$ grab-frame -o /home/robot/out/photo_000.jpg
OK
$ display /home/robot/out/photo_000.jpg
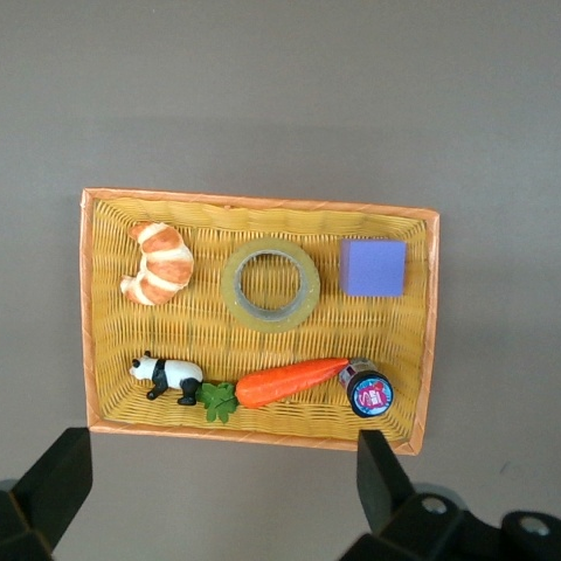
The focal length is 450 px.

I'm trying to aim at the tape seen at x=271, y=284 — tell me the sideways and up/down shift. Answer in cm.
right: 3.3 / up: 2.8
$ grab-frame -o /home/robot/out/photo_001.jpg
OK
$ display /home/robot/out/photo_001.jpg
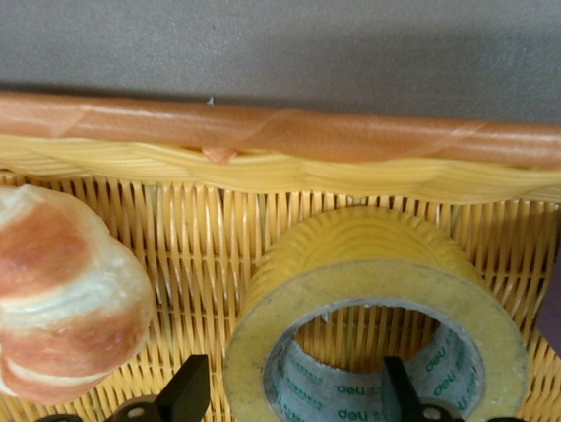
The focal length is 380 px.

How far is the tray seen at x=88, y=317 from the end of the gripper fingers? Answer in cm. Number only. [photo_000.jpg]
39.4
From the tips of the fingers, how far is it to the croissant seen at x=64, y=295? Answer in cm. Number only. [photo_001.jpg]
9.5
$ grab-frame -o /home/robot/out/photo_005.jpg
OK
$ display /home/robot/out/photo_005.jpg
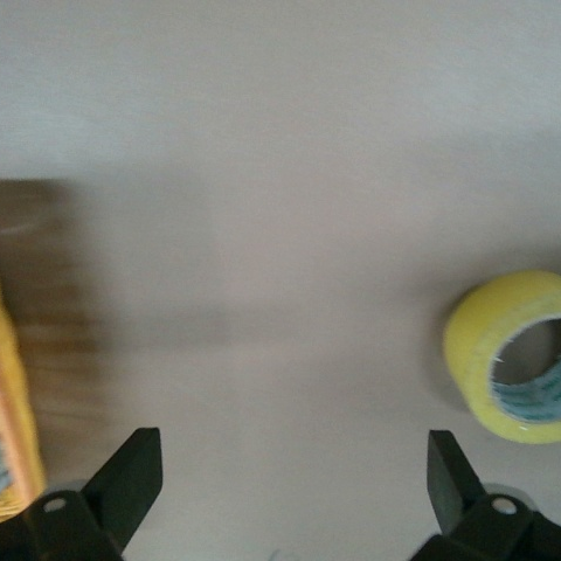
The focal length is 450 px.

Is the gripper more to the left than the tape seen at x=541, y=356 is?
yes
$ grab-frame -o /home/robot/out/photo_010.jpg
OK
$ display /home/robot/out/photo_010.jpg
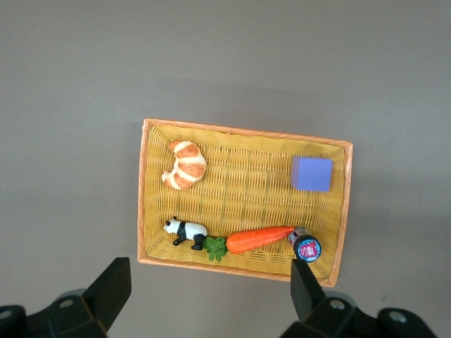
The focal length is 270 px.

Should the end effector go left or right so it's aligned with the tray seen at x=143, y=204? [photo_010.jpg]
left
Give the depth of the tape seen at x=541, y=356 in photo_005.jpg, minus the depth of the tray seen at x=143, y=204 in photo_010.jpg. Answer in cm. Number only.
-20.0
